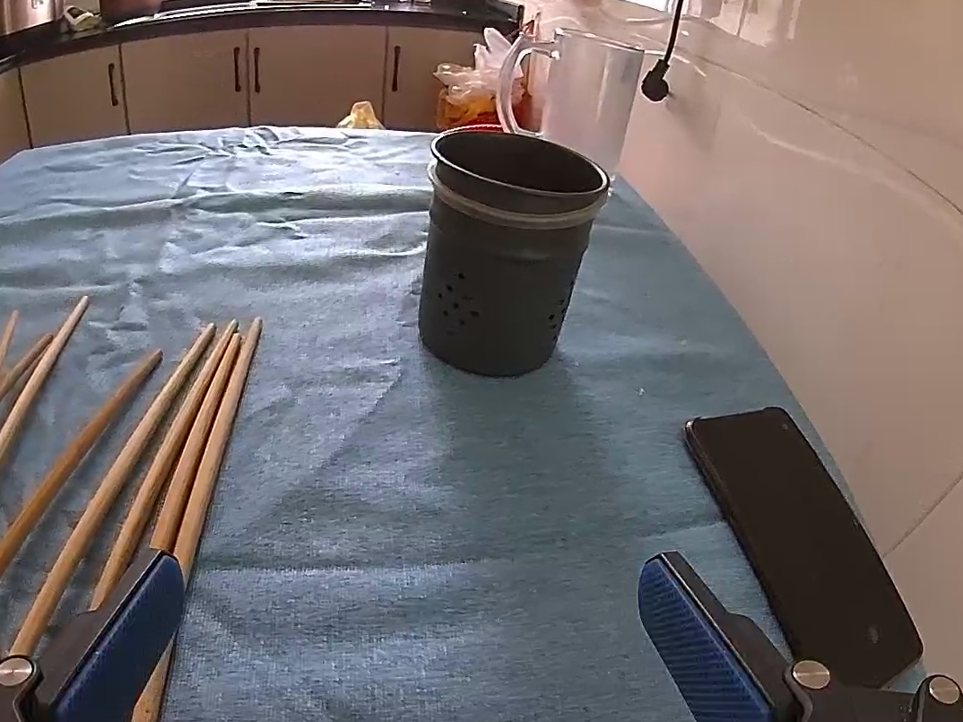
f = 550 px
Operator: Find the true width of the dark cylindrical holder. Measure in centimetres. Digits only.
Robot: 7.0
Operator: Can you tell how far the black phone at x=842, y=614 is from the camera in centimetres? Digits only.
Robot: 16.7
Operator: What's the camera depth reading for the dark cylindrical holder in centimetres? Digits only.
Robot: 20.6
